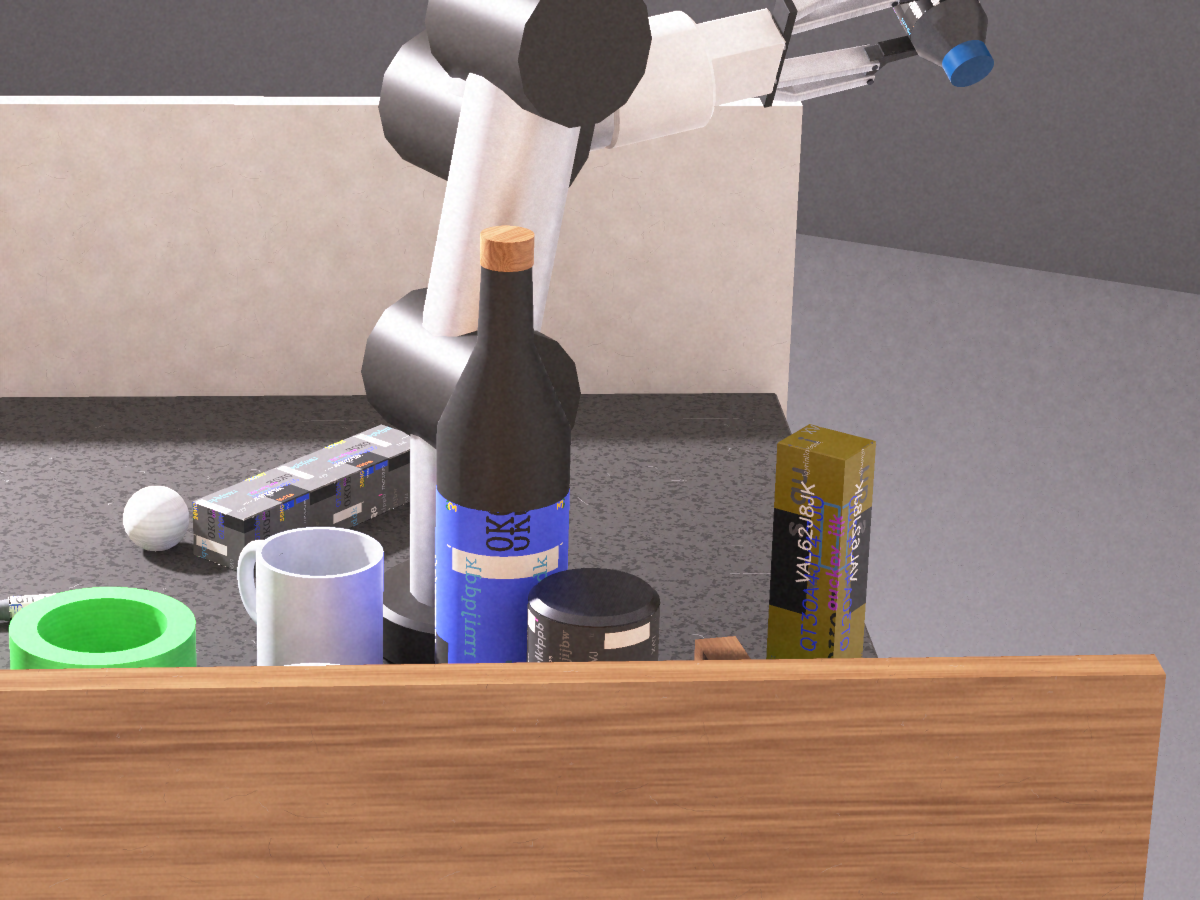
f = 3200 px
**Question:** What's the depth to the ball at (156, 518)? Answer in a sentence.
**Answer:** The range from the camera to the ball at (156, 518) is 2.07 metres.

**Question:** What's the depth to pixel (101, 558)? Answer in a sentence.
**Answer:** The range from the camera to pixel (101, 558) is 2.08 metres.

**Question:** What's the depth to the bottle at (499, 470)? Answer in a sentence.
**Answer:** The range from the camera to the bottle at (499, 470) is 1.78 metres.

